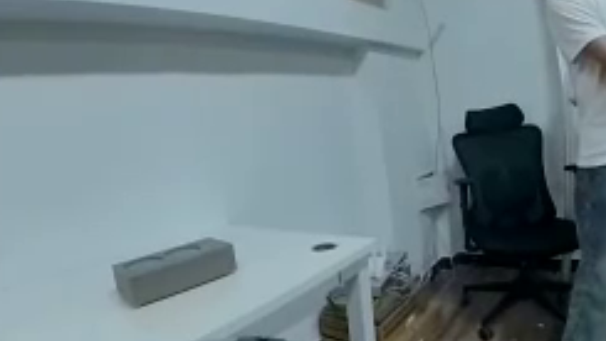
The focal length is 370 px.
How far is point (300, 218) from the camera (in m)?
1.643
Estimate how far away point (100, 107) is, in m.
1.086
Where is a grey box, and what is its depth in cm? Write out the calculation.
Pixel: (174, 273)
Opposite edges: (117, 289), (232, 254)
Apparent size = sqrt((232 - 117)^2 + (289 - 254)^2) = 120 px
Actual size: about 26.3 cm
Distance = focal length * actual size / apparent size = 370 * 26.3 / 120 = 81.1 cm
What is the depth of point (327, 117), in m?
1.847
